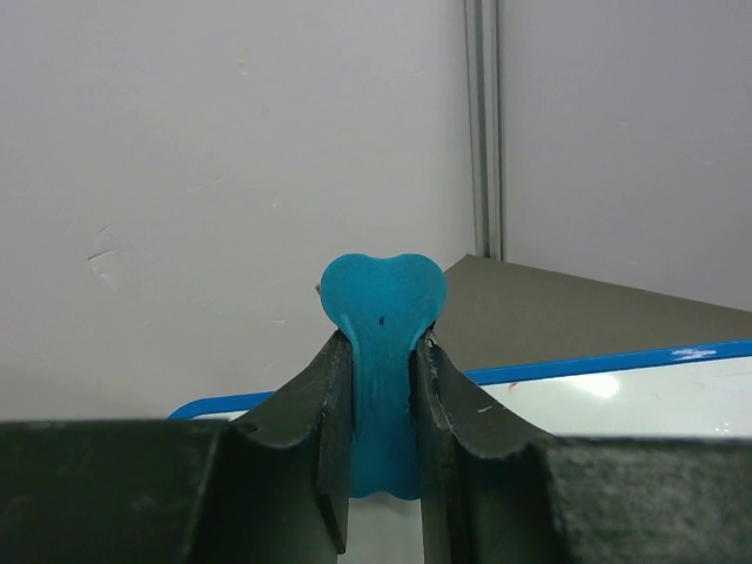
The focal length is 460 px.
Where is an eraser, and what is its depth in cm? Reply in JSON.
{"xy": [384, 308], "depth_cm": 12.6}
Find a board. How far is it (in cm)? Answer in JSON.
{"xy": [611, 401], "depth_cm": 15.1}
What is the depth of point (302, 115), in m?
0.35
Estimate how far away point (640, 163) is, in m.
0.45
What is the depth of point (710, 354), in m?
0.15
